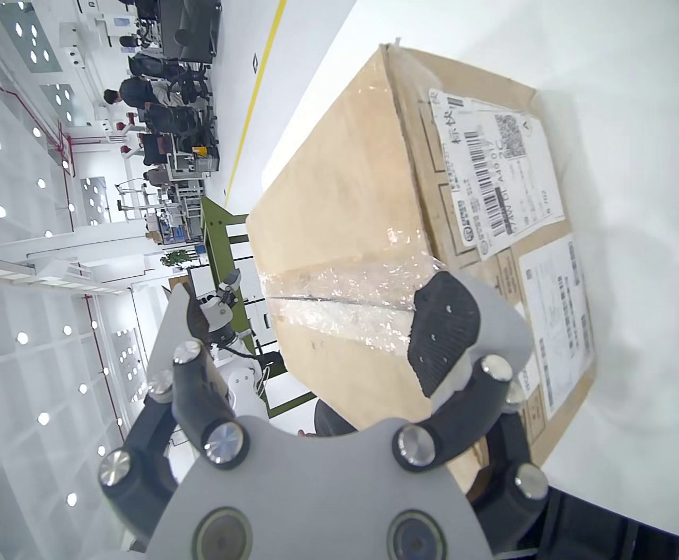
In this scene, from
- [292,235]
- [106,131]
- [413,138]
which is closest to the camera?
[413,138]

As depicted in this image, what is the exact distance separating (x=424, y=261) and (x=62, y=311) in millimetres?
7487

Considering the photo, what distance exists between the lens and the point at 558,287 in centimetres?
15.4

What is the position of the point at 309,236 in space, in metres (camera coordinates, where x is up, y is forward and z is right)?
(0.027, 0.199, -0.016)

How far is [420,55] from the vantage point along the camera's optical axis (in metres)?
0.109

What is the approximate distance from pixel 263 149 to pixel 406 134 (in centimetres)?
269.9

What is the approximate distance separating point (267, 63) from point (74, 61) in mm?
4557

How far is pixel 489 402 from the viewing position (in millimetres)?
62

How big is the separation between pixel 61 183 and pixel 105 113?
5.578 ft

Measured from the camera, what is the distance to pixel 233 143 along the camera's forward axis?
3366mm

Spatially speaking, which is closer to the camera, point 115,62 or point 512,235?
point 512,235

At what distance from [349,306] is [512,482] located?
0.413 feet

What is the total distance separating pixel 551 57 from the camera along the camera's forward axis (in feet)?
0.537

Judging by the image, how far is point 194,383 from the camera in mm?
71

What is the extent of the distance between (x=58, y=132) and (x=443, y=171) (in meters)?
7.897

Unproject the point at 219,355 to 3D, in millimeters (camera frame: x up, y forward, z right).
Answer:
(-162, 478, -209)

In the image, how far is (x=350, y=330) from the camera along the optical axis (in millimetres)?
182

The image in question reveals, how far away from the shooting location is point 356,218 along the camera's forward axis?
0.469 feet

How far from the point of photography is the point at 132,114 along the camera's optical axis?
13.310 feet

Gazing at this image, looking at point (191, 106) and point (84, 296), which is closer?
point (191, 106)

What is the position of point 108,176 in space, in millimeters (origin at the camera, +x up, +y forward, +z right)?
(2030, 5172, -4729)

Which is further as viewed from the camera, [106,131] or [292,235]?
[106,131]

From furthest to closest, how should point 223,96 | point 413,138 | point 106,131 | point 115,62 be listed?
point 106,131 → point 115,62 → point 223,96 → point 413,138
